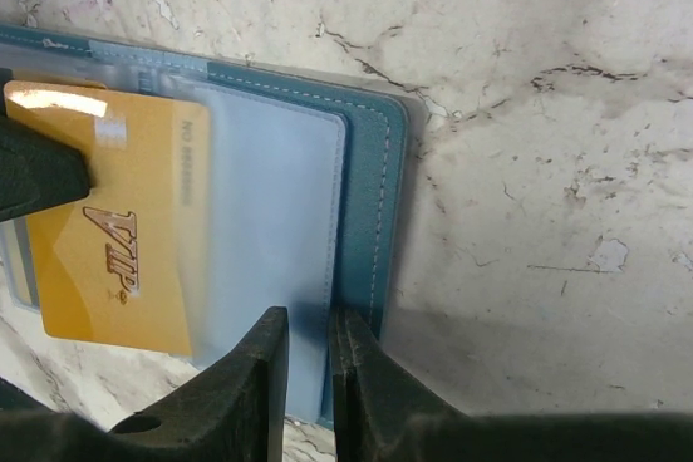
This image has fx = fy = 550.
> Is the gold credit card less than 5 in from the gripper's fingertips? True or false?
True.
